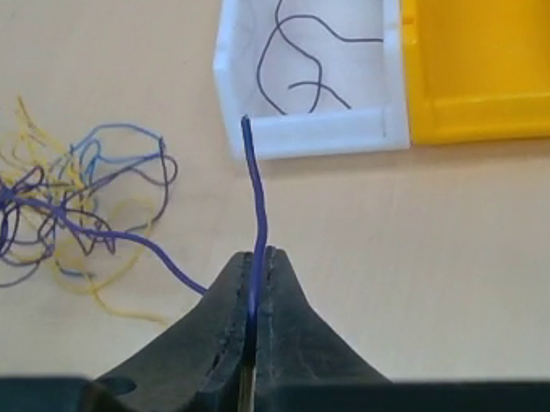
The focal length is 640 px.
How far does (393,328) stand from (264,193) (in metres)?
0.132

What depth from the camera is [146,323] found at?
0.435 m

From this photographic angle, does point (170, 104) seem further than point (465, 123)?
Yes

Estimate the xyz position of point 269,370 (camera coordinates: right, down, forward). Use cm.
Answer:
(-0.1, 2.1, 8.1)

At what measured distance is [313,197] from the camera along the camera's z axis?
44.2cm

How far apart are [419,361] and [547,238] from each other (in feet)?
0.356

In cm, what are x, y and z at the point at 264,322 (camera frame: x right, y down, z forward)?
(-0.2, 1.8, 10.0)

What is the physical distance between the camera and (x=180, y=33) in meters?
0.540

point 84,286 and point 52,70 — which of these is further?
point 52,70

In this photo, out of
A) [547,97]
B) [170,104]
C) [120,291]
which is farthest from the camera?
[170,104]

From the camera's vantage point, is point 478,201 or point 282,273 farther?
point 478,201

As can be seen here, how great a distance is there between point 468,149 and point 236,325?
0.358m

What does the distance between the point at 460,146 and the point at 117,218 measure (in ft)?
0.827

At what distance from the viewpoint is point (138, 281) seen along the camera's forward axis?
17.74 inches

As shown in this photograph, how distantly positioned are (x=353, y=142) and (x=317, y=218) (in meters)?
0.057

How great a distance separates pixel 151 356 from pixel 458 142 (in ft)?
1.228

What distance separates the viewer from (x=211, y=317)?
4.01 inches

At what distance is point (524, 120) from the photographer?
0.386m

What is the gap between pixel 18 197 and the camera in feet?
1.645

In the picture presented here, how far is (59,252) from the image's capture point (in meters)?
0.478

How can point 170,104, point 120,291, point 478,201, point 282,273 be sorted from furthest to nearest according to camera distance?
point 170,104
point 120,291
point 478,201
point 282,273

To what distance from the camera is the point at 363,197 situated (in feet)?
1.417

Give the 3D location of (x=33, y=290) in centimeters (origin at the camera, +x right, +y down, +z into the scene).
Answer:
(-17.7, 6.1, 47.1)
